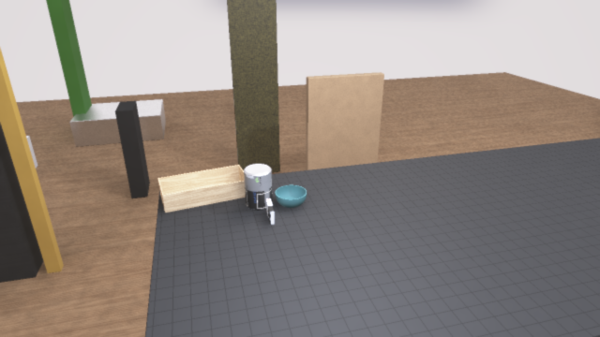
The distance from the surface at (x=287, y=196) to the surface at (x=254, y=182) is 0.142 m.
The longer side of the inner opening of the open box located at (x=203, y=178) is 0.236 m.
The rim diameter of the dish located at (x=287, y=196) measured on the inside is 0.084 m.
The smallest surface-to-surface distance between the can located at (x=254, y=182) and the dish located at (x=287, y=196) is 0.009 m.
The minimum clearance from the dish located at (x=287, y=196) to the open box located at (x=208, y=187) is 0.081 m.
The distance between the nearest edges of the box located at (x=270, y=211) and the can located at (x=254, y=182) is 0.008 m.
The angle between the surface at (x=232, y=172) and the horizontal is 90°.
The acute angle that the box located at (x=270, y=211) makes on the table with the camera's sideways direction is 79°.
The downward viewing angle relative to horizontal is 24°.
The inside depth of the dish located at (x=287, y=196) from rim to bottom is 0.031 m.
